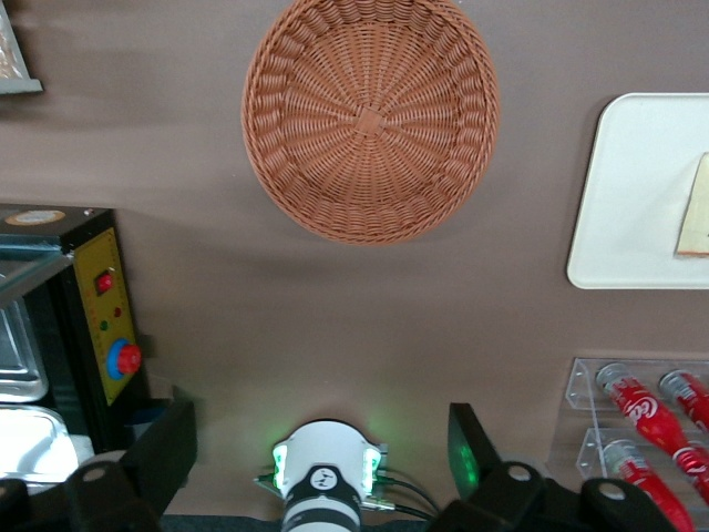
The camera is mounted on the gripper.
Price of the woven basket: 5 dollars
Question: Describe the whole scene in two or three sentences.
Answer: A grey-brown tabletop holds a round woven basket, a white tray with a pale piece of food on it, and a clear rack of red bottles. On the left is a black and yellow machine with a red and blue knob and metal trays. A white robot part with green lights and black gripper parts appear along the bottom edge.

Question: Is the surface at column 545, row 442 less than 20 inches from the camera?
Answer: No.

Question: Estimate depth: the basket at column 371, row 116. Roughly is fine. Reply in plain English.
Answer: The camera sees the basket at column 371, row 116 at a depth of 21 inches.

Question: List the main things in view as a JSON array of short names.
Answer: ["round wicker basket", "white tray", "pale piece of food", "clear rack", "red bottles", "black and yellow machine", "metal trays", "white robot part with green lights", "black gripper parts"]

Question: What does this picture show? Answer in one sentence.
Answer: It shows a robot's view of a table set with a wicker basket, a white tray, red bottles in a clear rack, and a black and yellow machine.

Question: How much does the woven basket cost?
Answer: The woven basket costs 5 dollars.

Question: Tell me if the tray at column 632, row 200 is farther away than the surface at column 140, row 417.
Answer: No.

